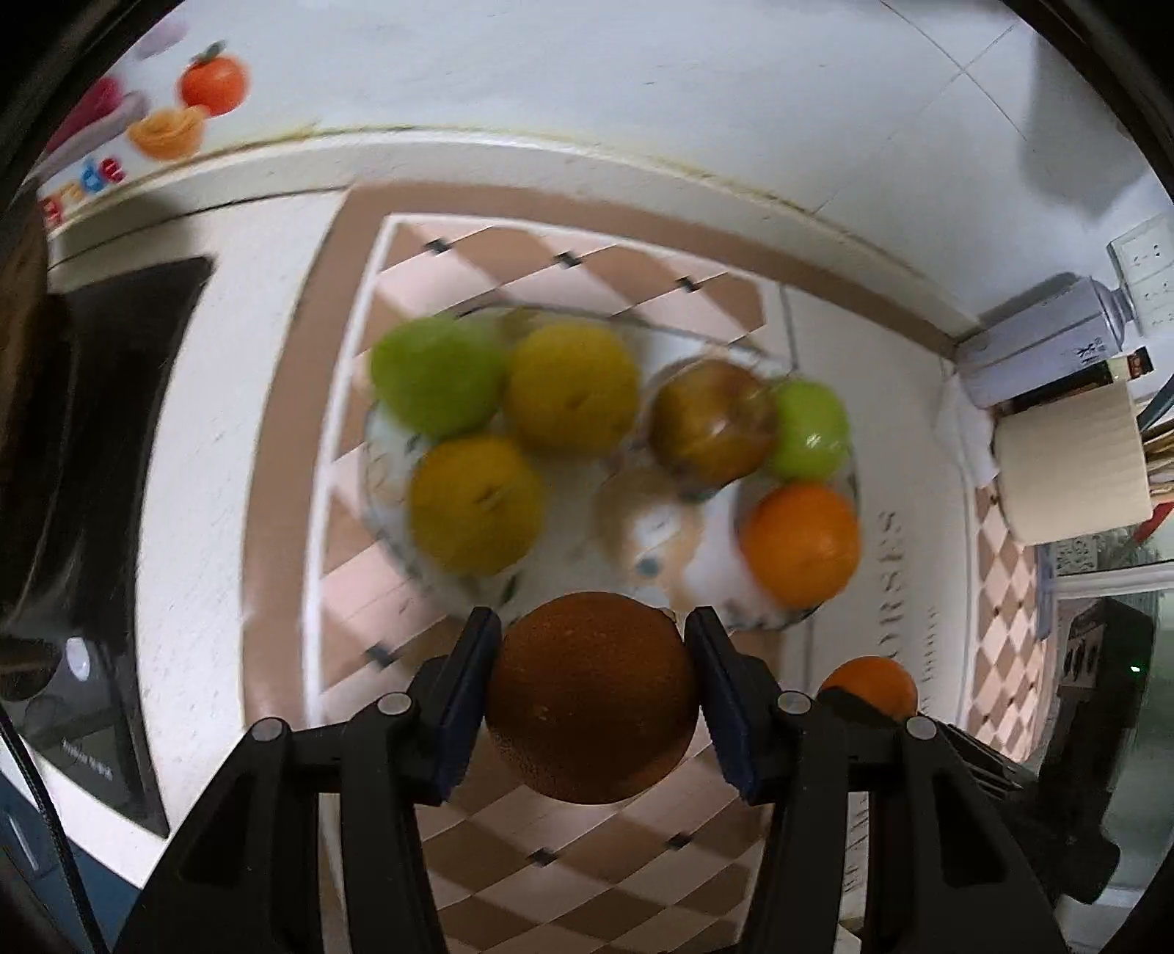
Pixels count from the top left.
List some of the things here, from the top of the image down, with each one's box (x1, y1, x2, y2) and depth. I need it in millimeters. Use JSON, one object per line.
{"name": "checkered placemat", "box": [318, 216, 778, 954], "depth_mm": 190}
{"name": "green fruit", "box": [369, 316, 506, 439], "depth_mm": 166}
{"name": "yellow fruit", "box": [504, 321, 639, 456], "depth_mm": 178}
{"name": "green fruit", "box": [768, 378, 850, 481], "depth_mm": 213}
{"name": "yellow fruit", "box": [408, 435, 544, 576], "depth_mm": 158}

